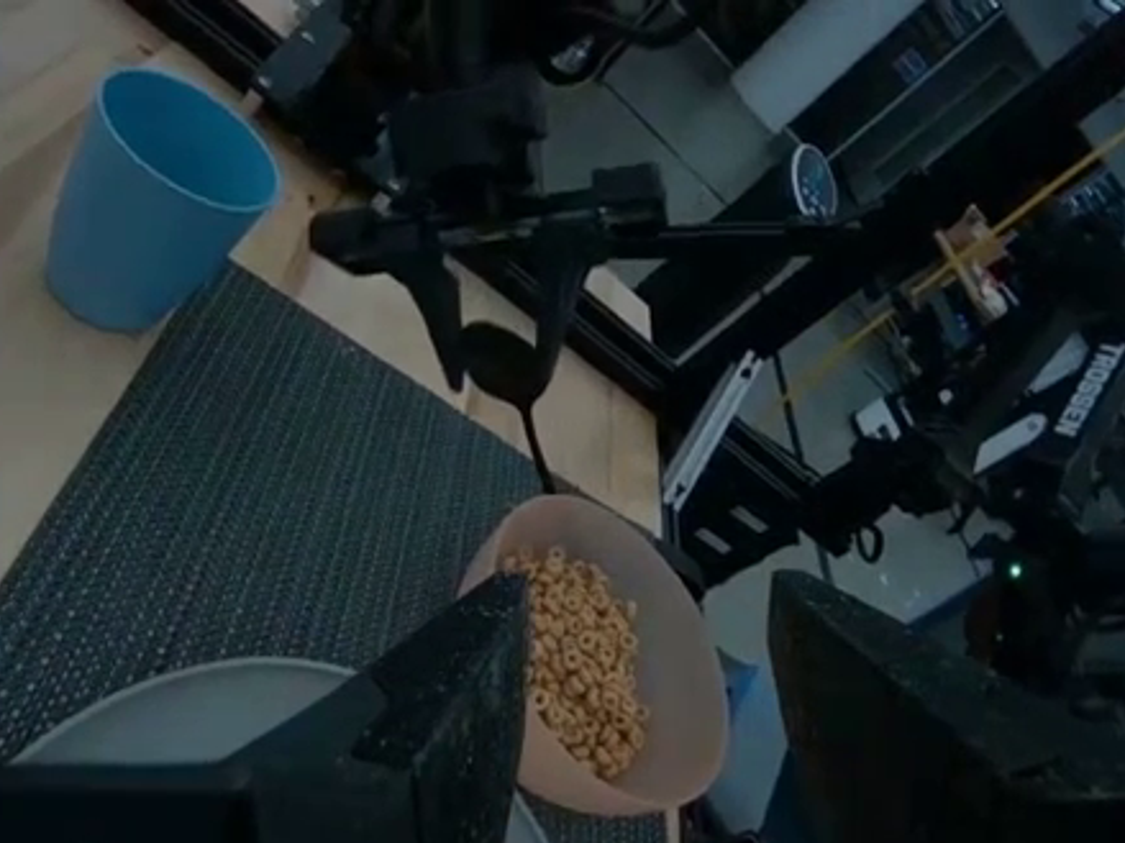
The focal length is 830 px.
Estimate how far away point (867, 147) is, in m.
4.45
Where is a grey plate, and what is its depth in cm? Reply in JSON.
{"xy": [203, 708], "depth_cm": 32.1}
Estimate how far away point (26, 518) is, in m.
0.32
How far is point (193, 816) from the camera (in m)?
0.03
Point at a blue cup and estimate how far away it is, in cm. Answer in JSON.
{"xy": [170, 190], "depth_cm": 33.0}
